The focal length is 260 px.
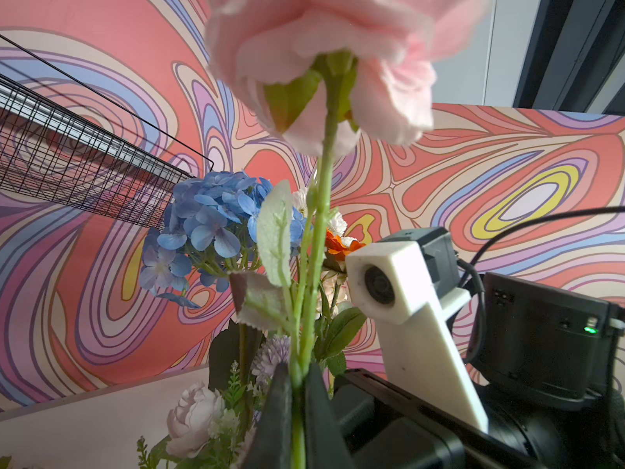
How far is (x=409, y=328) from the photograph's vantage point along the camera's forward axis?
13.4 centimetres

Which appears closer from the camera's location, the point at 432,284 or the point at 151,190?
the point at 432,284

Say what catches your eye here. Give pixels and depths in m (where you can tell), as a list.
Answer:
- stem [298,405]: 0.076 m
- pink bloom [322,61]

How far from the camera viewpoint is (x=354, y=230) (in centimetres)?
83.9

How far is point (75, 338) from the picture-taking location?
1.576ft

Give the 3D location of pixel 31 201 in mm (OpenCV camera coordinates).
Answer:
(-441, -48, 378)

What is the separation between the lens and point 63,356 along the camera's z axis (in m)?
0.47

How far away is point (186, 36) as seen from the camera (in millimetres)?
493

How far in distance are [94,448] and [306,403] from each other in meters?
0.58

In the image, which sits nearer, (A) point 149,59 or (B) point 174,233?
(B) point 174,233

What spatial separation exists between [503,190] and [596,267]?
221 millimetres

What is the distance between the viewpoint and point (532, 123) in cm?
67.3

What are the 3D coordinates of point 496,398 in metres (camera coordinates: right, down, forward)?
(0.111, 0.093, 0.169)

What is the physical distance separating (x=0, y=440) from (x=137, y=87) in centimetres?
56.9

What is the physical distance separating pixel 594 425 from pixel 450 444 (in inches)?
4.97

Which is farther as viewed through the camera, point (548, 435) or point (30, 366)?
point (30, 366)

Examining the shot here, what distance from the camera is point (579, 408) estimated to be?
15.5cm

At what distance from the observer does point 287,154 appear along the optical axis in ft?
2.68
